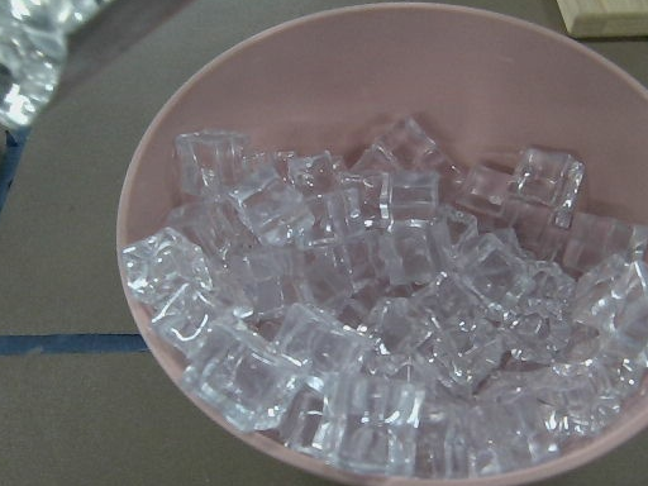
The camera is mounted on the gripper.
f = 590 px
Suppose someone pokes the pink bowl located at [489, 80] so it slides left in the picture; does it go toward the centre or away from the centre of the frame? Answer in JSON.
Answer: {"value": "toward the centre"}
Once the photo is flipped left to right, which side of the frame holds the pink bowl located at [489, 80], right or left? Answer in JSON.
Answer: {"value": "left"}
